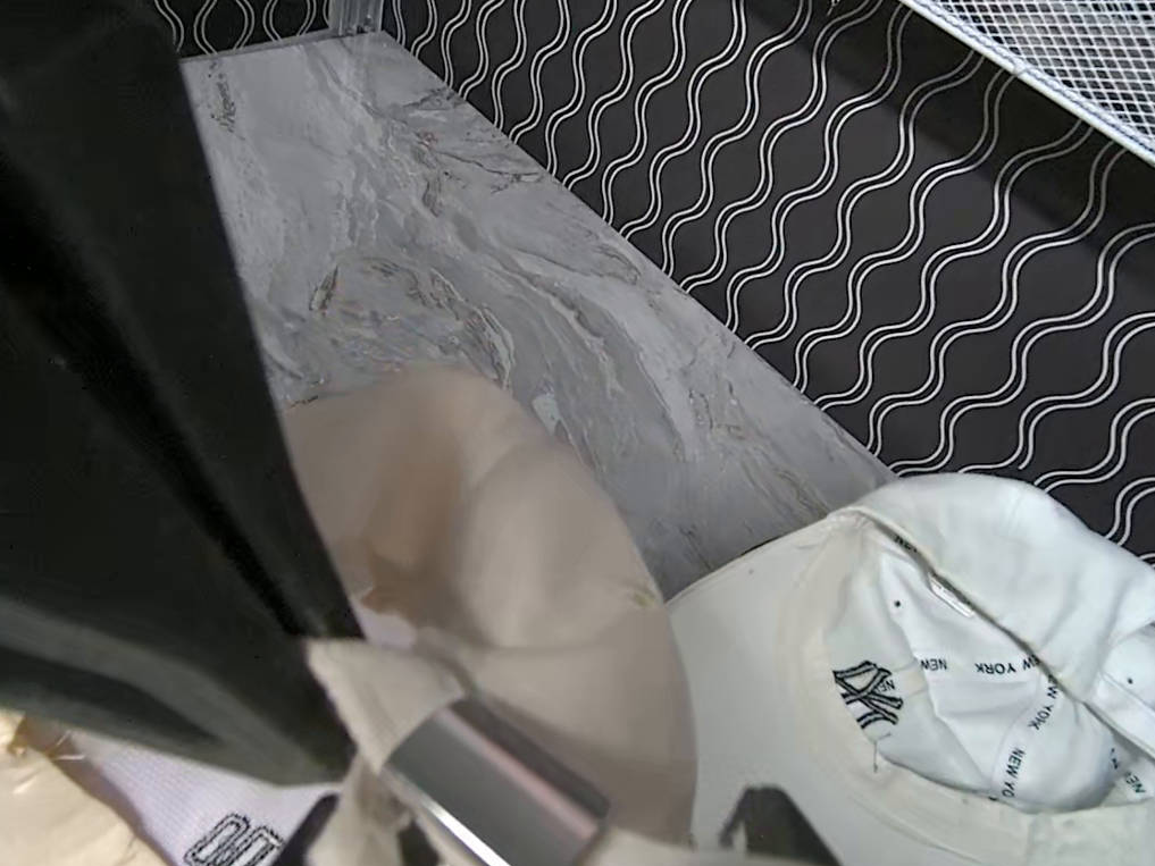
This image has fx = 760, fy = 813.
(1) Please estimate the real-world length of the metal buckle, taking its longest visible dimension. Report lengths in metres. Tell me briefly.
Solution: Roughly 0.020 meters at its longest.
